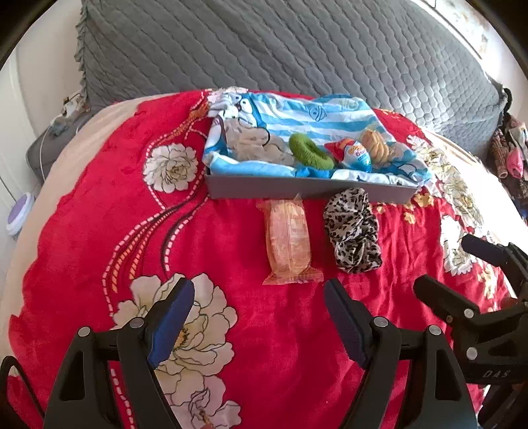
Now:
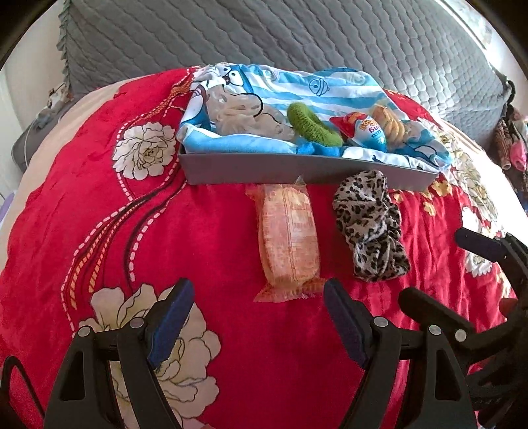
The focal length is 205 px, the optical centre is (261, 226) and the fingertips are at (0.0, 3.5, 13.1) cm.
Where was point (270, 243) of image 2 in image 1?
[275, 243]
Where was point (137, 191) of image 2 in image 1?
[168, 201]
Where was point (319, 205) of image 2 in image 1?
[313, 215]
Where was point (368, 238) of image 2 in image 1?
[345, 238]
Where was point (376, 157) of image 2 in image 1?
[359, 177]
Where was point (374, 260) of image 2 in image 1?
[351, 255]
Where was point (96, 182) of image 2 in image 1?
[129, 192]
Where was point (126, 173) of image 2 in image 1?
[156, 186]
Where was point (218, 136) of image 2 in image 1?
[236, 162]
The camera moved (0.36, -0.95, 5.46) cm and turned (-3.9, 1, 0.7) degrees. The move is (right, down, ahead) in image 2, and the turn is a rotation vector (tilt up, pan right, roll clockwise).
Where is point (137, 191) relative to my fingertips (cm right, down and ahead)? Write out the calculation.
Same point in image 1: (168, 201)
Lens distortion: too large to triangulate
Estimated depth ≈ 17.8 cm
Right of the camera ≈ -12.5 cm
Down from the camera ≈ -3.5 cm
From the fingertips = (right, down, depth) - fingertips = (-12.5, -3.5, 17.8) - (0.0, 3.5, 13.1) = (-12.5, -7.0, 4.7) cm
Would closing now pinch that exact spot? no
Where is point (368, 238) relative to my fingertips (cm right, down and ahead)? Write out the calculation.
Same point in image 1: (345, 238)
Lens distortion: too large to triangulate
Estimated depth ≈ 12.1 cm
Right of the camera ≈ 7.0 cm
Down from the camera ≈ 0.8 cm
From the fingertips = (right, down, depth) - fingertips = (7.0, 0.8, 12.1) - (0.0, 3.5, 13.1) = (7.0, -2.7, -1.0) cm
Would closing now pinch that exact spot? no
